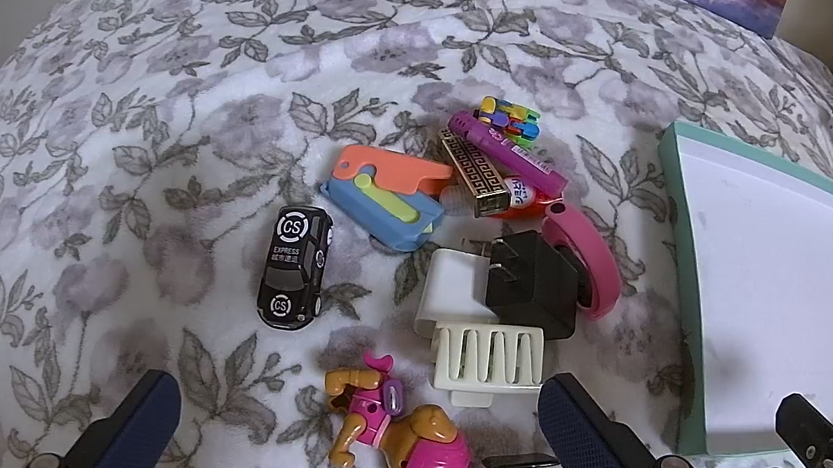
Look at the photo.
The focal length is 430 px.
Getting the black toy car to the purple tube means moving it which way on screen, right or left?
right
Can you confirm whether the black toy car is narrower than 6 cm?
yes
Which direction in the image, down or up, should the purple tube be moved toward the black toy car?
down
